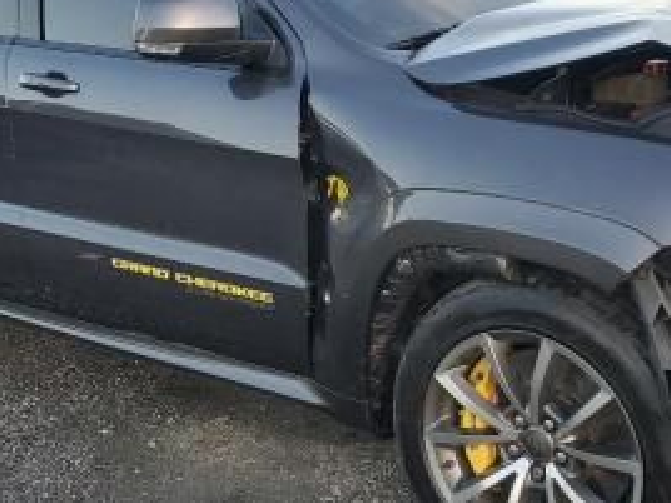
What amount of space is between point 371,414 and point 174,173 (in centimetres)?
92

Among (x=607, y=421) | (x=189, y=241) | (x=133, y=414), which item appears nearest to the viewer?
(x=607, y=421)

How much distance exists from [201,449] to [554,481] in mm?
1570

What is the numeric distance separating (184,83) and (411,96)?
76cm

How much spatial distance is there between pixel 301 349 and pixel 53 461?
122cm

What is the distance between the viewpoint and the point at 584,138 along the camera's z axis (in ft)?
9.89

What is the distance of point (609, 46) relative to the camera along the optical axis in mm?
3060

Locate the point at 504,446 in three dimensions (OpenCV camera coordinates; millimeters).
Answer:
(434, 502, 3280)

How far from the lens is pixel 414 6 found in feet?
12.3

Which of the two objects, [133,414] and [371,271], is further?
[133,414]

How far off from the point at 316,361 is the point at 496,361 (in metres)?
0.63

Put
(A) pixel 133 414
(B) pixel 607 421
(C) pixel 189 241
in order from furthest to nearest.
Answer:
(A) pixel 133 414 > (C) pixel 189 241 > (B) pixel 607 421

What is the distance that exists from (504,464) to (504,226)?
0.65 meters

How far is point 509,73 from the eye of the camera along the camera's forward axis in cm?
318

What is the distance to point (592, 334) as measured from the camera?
297cm

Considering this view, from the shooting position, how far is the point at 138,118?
3.84m

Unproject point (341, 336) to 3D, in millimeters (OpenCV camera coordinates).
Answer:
(18, 234, 3527)

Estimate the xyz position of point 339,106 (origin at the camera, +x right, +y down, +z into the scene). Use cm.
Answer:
(1, -38, 341)

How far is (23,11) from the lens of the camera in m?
4.25

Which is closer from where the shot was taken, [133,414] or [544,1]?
[544,1]

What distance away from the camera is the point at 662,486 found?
293 centimetres

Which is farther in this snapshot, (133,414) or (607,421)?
(133,414)

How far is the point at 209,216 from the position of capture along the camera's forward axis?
148 inches
